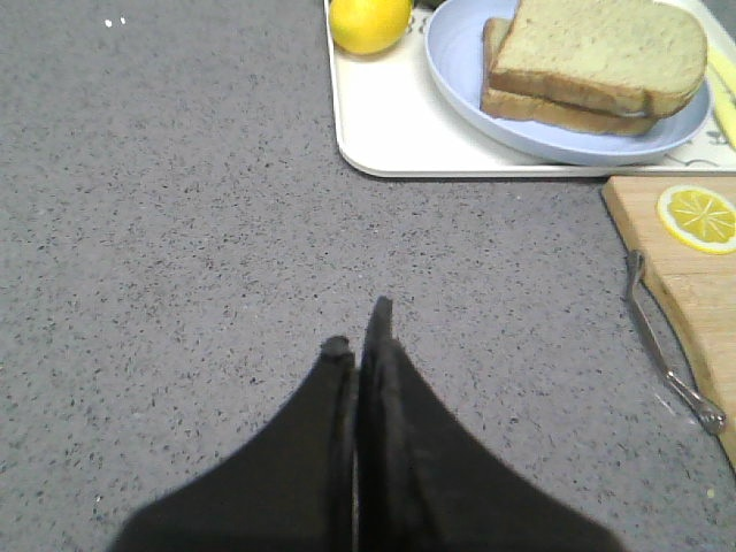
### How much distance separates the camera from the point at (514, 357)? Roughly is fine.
12 in.

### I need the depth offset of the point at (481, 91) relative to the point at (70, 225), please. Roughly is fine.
5 in.

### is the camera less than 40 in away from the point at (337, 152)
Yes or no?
Yes.

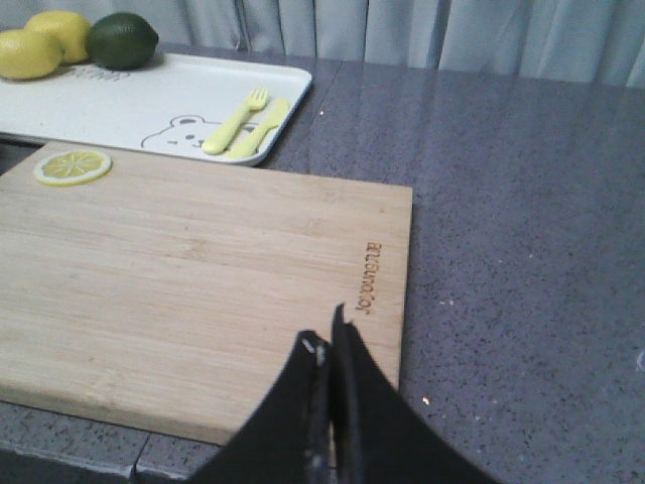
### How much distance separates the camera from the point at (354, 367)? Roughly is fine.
4 in.

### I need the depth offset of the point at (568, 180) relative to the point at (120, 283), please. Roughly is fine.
6 in.

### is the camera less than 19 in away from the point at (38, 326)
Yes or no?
Yes.

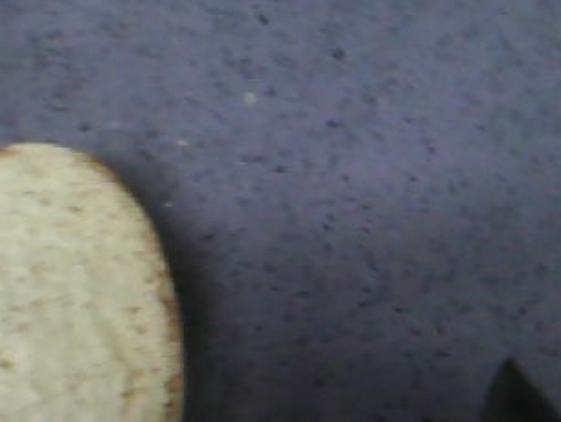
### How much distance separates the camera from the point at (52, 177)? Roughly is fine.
9 in.

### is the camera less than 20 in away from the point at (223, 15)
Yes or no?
Yes.

